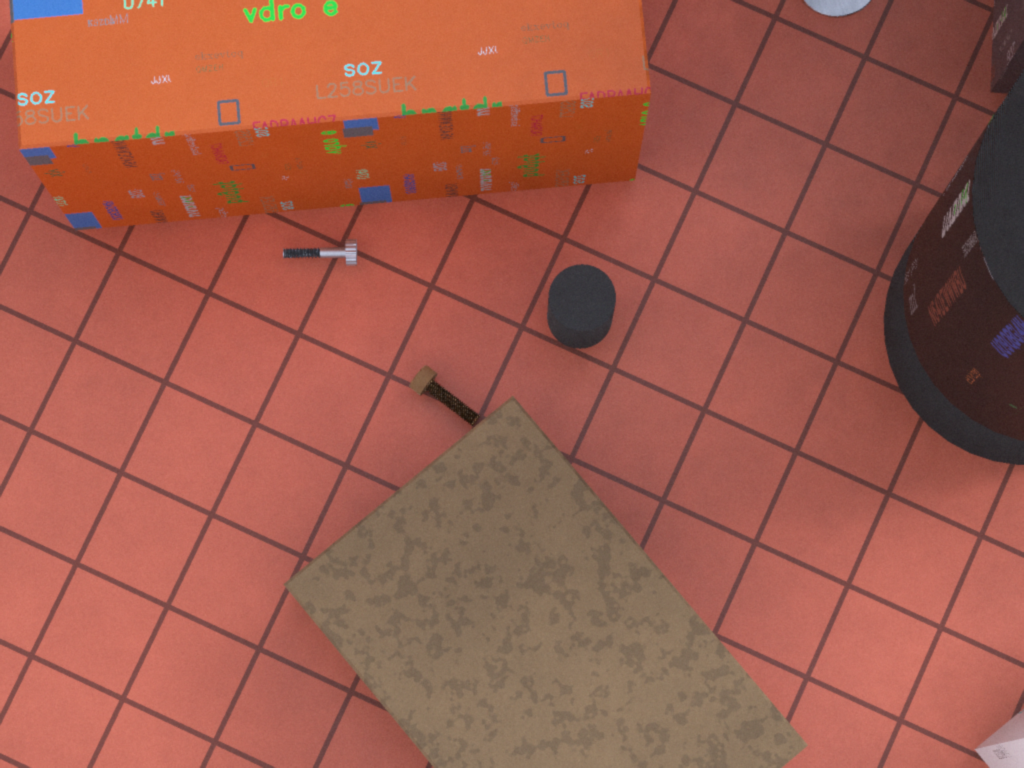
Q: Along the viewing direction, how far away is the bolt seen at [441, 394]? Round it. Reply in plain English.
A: The bolt seen at [441, 394] sits about 76cm away.
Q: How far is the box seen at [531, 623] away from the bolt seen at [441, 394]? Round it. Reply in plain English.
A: My estimate is 7cm.
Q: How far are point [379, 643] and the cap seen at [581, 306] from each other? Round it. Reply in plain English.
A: Close to 10cm.
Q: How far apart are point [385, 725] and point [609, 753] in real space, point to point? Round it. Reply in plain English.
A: I'd say 7cm.
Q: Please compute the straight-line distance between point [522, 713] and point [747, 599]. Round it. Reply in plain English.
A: Approximately 8cm.
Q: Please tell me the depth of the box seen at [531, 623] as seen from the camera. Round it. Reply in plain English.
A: 72cm.
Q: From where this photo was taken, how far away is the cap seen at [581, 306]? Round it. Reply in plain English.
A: Somewhere near 74cm.
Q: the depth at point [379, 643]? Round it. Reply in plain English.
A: It's roughly 72cm from the lens.
